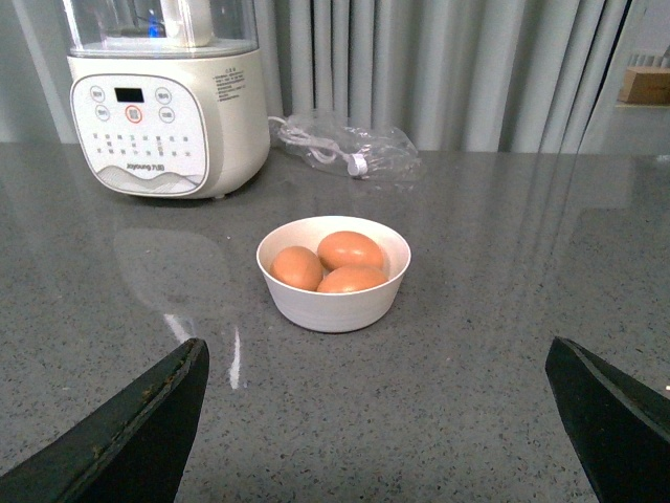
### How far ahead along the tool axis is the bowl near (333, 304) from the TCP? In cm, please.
15.3 cm

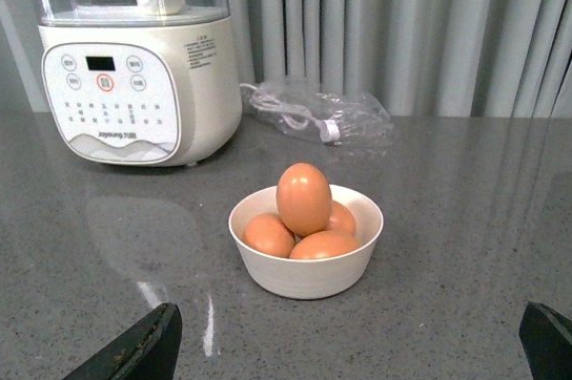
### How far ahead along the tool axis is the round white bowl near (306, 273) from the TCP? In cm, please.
15.4 cm

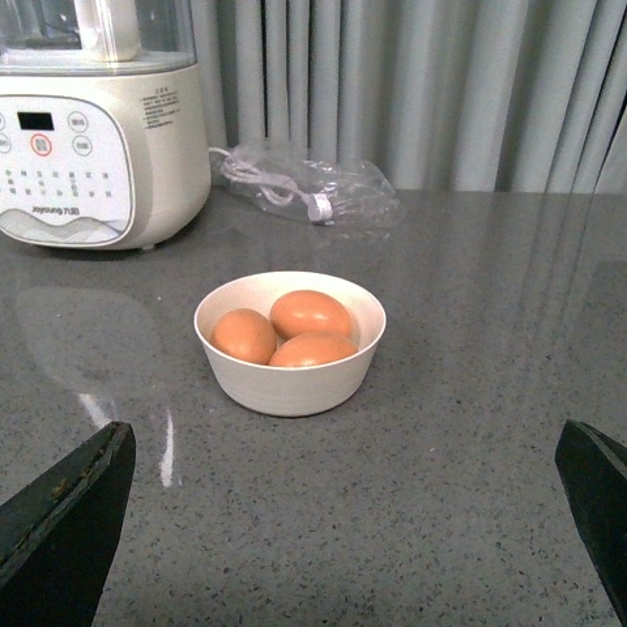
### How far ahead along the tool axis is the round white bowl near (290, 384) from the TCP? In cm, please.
15.3 cm

